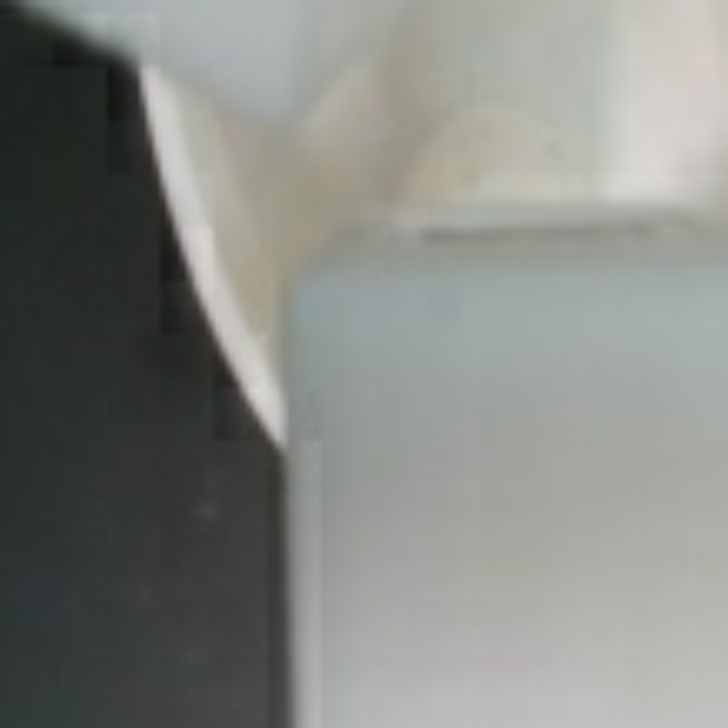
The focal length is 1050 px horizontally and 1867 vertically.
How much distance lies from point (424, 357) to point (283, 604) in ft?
0.384

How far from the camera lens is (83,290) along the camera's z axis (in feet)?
0.538

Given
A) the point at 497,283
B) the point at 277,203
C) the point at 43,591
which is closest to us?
the point at 497,283

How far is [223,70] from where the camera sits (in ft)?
0.203

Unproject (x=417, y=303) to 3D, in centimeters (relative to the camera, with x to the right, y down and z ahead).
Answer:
(0.3, -0.2, 6.2)

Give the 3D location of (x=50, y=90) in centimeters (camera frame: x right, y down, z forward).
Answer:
(-4.5, -2.2, 15.8)

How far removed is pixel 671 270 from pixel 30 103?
0.119 meters

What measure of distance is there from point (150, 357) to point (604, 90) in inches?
2.85

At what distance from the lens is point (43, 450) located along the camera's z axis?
17.0cm

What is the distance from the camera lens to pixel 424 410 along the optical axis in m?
0.063

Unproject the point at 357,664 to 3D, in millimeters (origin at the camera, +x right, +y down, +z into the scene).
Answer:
(0, 10, 66)

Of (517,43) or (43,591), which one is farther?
(43,591)

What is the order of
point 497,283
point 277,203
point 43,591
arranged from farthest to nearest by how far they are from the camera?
point 43,591 > point 277,203 > point 497,283

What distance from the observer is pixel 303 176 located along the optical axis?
146 mm

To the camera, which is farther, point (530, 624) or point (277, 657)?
point (277, 657)

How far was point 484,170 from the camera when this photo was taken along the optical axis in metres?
0.147

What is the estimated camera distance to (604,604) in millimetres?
64

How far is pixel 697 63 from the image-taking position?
0.475 ft

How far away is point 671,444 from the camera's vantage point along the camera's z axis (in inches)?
2.44

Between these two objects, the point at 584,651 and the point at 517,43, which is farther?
the point at 517,43

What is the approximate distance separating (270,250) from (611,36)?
0.050 metres

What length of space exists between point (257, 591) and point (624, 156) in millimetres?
71
